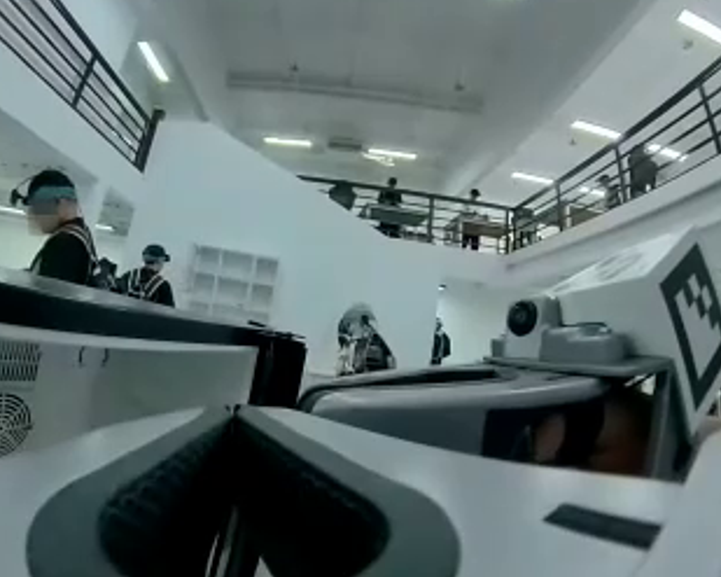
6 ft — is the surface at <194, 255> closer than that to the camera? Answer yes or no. No.
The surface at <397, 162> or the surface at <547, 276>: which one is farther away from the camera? The surface at <397, 162>.
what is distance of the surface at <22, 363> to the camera 0.9 ft.
